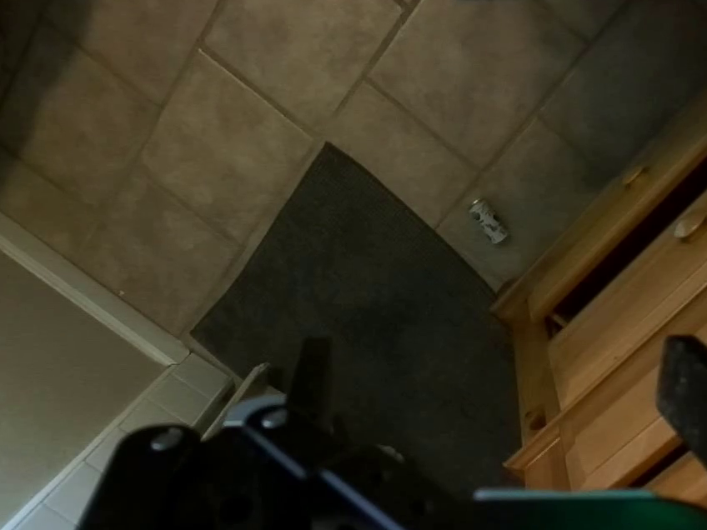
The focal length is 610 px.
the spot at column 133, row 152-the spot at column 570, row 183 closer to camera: The spot at column 570, row 183
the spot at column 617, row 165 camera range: 126 centimetres
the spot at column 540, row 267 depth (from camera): 124 centimetres
